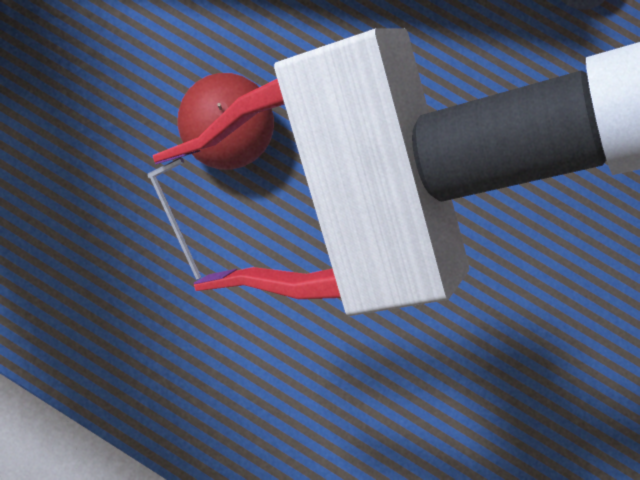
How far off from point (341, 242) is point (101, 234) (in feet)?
1.13

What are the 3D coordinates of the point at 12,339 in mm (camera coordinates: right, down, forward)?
(-251, 81, 619)

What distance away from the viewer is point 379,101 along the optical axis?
32.0 cm

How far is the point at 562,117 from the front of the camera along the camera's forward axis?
11.81 inches

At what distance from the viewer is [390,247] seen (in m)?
0.34

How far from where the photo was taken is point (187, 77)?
64.8 centimetres

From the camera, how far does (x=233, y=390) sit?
61.5cm

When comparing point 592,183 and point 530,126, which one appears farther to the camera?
point 592,183

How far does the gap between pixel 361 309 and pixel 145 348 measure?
32.0 cm

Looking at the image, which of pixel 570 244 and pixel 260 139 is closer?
pixel 260 139

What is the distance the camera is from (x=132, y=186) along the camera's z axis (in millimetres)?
635

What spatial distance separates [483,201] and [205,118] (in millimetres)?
240

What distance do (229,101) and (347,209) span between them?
264 mm

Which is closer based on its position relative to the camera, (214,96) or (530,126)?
(530,126)

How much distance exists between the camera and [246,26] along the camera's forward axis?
65.4cm

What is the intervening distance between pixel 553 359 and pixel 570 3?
0.30m

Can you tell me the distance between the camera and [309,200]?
25.00 inches

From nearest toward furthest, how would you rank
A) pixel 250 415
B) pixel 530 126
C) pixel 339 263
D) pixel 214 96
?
pixel 530 126
pixel 339 263
pixel 214 96
pixel 250 415

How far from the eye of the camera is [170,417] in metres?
0.61

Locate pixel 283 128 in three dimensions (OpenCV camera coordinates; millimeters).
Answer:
(-31, -95, 643)

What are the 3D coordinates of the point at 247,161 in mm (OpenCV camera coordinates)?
(-57, -62, 598)

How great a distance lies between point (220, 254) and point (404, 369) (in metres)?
0.18

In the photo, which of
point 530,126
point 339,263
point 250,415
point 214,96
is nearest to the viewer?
point 530,126
